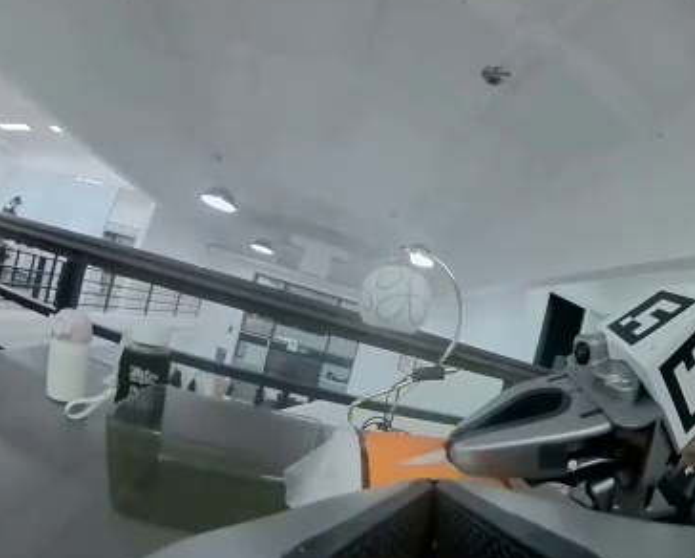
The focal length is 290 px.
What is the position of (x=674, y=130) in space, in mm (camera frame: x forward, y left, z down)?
(1444, -2675, -1563)

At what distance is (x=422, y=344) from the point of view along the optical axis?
0.722 meters

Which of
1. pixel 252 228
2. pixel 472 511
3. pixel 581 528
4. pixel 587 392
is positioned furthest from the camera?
pixel 252 228

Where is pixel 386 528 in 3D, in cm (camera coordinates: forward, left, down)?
(6.7, -0.7, 7.4)

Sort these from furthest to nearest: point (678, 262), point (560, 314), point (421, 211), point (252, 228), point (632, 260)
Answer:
point (252, 228)
point (421, 211)
point (560, 314)
point (632, 260)
point (678, 262)

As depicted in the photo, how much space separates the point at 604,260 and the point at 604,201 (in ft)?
2.155

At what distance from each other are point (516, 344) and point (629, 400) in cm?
387.0

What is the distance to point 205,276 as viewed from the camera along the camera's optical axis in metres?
0.739

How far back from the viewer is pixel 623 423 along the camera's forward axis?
90 millimetres

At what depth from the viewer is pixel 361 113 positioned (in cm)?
337.3

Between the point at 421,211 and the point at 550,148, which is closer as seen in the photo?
the point at 550,148

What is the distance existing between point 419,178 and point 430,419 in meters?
3.751

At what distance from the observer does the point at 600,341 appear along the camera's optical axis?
138 mm

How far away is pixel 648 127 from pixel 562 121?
85.5cm

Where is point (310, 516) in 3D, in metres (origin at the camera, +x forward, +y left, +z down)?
(0.070, 0.016, 0.068)

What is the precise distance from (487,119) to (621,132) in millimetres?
1380

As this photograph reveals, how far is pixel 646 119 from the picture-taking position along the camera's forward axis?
1.664 meters

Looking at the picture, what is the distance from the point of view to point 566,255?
8.435 ft

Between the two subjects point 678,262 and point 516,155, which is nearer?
point 678,262

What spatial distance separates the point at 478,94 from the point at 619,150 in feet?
5.114

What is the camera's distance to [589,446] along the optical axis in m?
0.106

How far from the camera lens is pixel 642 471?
0.079m

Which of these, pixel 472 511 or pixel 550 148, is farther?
pixel 550 148
